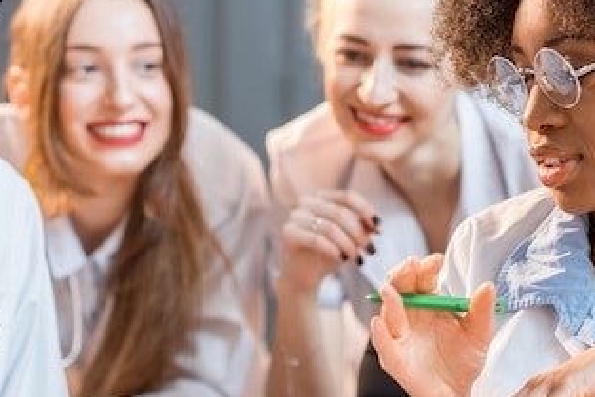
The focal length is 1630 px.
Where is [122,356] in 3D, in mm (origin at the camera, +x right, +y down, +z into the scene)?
(-368, 332, 3424)

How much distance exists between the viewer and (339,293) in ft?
11.6

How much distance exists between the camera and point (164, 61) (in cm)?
357

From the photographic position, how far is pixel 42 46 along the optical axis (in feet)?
11.5

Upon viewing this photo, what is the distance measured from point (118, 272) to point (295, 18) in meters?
2.23

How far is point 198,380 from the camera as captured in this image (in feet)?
11.4

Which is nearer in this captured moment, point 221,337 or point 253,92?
point 221,337

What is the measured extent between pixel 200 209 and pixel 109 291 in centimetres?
28

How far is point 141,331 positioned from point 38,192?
1.26 ft

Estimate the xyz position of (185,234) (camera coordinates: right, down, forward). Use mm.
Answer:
(-245, 79, 3559)

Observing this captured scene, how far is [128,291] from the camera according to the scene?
348 cm

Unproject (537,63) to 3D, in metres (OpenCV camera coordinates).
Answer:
(0.32, -0.18, 2.22)

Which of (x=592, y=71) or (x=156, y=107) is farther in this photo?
(x=156, y=107)

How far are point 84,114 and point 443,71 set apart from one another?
99 cm

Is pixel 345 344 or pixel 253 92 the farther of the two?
pixel 253 92

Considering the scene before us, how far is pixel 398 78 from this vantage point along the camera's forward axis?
3352 millimetres

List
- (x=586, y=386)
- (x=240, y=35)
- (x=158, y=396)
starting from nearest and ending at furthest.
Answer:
(x=586, y=386), (x=158, y=396), (x=240, y=35)

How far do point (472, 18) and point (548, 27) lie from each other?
0.20 m

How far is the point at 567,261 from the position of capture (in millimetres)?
2282

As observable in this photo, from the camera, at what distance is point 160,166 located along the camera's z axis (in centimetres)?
358

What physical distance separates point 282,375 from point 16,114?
857mm

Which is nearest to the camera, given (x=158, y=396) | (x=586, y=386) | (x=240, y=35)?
(x=586, y=386)

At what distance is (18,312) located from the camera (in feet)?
8.12
